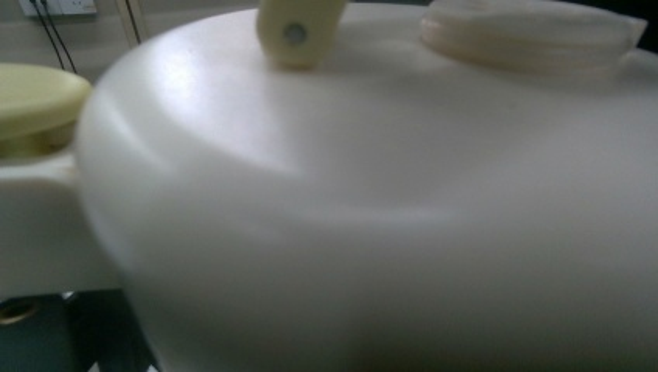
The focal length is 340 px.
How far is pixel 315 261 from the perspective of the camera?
3.7cm

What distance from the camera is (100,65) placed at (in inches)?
43.03

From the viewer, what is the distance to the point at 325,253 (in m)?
0.04

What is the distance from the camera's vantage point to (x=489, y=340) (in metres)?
0.04

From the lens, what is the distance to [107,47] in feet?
3.55

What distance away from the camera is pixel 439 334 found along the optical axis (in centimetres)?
3.5
